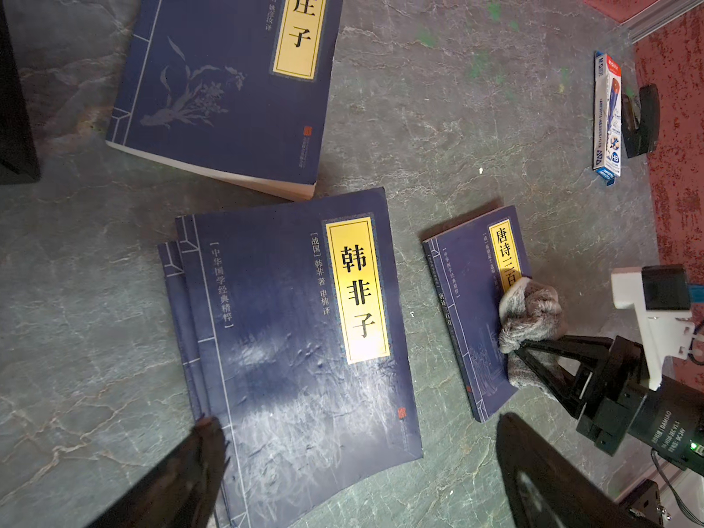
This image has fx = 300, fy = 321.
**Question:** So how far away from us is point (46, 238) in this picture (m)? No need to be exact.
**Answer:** 0.18

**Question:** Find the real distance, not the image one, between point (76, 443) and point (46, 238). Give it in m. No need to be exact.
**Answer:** 0.11

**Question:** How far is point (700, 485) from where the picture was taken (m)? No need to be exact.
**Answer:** 0.52

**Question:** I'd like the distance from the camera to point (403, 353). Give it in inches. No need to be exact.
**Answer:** 8

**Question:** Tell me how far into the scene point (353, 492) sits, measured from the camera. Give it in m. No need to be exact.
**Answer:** 0.24

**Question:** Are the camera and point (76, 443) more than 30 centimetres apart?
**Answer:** Nope.

